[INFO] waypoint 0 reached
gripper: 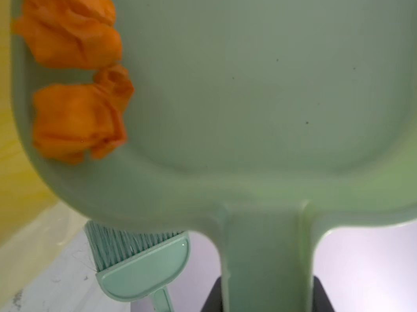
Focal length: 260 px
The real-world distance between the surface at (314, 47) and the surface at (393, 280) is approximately 907 mm.
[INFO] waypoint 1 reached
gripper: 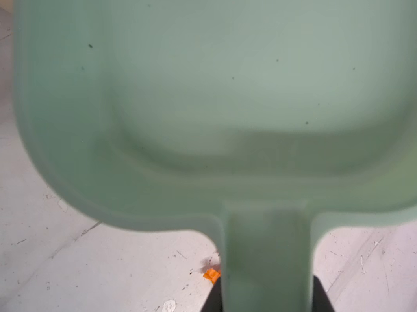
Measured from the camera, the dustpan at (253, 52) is 90 mm away.
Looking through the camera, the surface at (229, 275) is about 75 mm away.
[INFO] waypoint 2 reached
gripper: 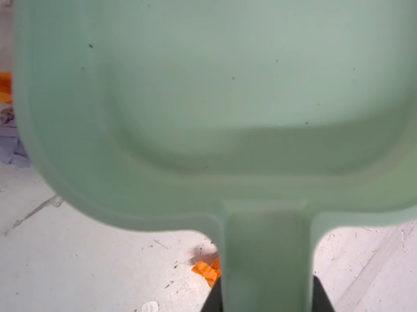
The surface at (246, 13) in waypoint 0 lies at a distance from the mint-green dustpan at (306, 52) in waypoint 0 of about 26 mm.
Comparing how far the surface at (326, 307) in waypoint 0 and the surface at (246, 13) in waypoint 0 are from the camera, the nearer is the surface at (326, 307) in waypoint 0.
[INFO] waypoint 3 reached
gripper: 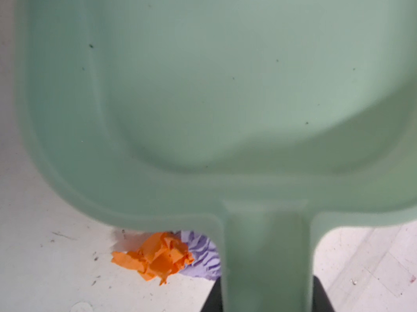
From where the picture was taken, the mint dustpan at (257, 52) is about 96 mm away.
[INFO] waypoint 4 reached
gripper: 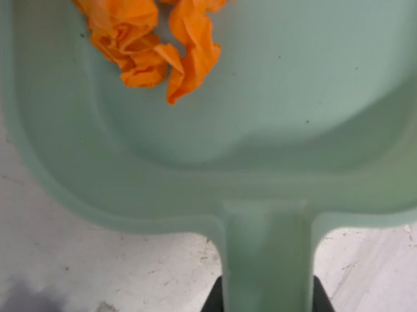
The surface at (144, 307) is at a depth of 133 mm.
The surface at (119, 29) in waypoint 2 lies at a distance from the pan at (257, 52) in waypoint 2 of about 48 mm.
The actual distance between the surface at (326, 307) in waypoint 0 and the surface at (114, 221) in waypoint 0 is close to 63 mm.
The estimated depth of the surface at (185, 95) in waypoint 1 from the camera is 97 mm.
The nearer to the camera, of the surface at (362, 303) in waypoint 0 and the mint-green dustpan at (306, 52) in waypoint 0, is the mint-green dustpan at (306, 52) in waypoint 0.
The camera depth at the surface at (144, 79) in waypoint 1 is 98 mm.
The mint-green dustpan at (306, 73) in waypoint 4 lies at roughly 94 mm from the camera.
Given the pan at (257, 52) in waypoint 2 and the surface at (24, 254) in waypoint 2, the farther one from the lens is the surface at (24, 254) in waypoint 2.
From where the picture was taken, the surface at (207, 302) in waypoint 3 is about 85 mm away.
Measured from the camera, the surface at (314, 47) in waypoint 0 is 90 mm away.
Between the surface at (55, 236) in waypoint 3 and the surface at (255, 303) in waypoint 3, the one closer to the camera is the surface at (255, 303) in waypoint 3.
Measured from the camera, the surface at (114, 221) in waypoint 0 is 79 mm away.
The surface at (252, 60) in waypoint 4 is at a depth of 96 mm.
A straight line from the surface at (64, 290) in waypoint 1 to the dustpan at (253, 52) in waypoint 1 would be 255 mm long.
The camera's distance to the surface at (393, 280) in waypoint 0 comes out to 721 mm.
